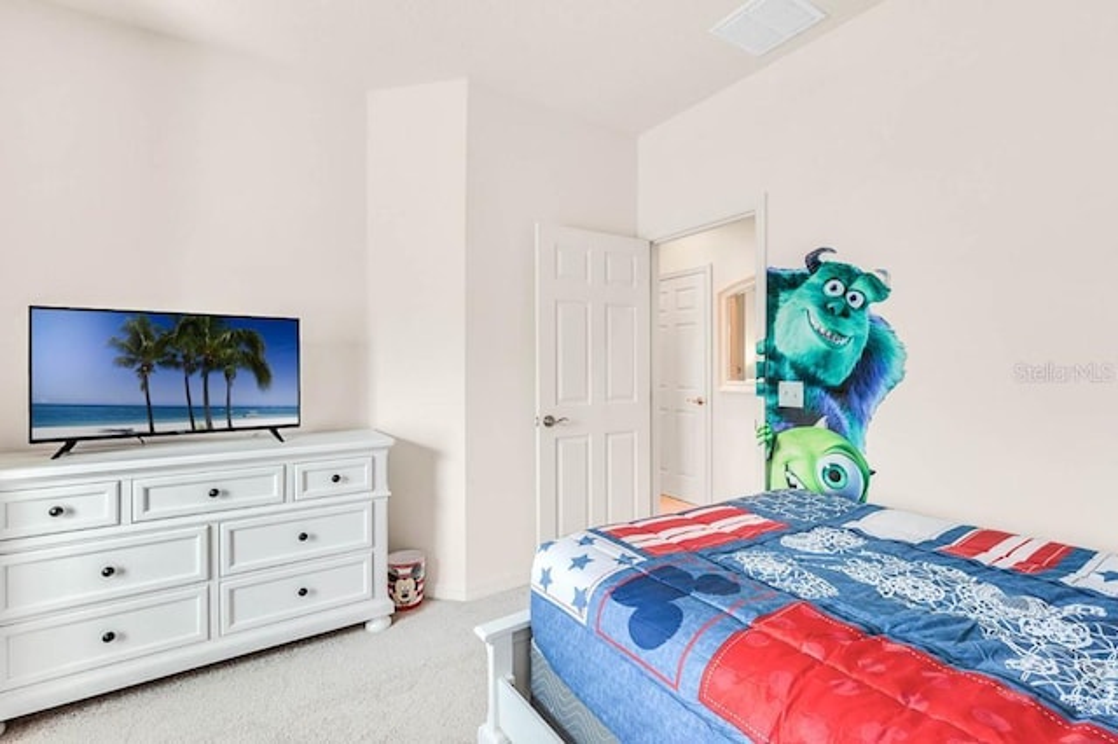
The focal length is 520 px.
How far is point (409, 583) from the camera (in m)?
2.608
